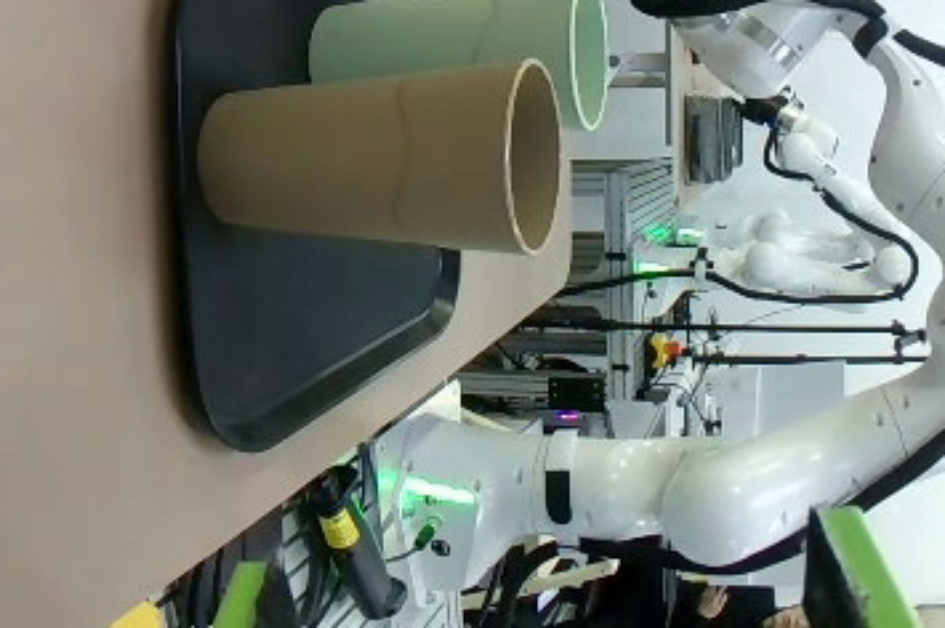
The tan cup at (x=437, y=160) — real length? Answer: 0.169 metres
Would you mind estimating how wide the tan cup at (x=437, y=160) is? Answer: 0.068 metres
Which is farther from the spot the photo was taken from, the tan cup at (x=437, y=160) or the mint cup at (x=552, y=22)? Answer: the mint cup
